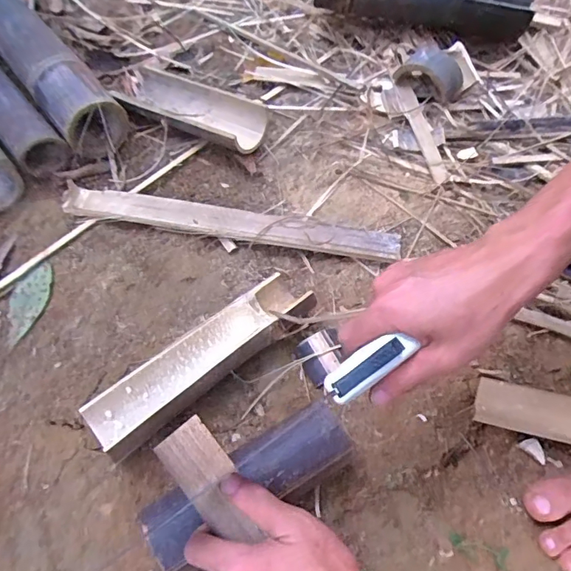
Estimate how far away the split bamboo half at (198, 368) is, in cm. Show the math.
Edges: (101, 447), (309, 291)
True size ≈ 26.4 cm
Apparent size = √((309 − 101)² + (447 − 291)²) = 260 px
Focal length ≈ 470 px
Distance from the camera = focal length × true size ÷ apparent size = 470 × 26.4 ÷ 260 = 47.7 cm
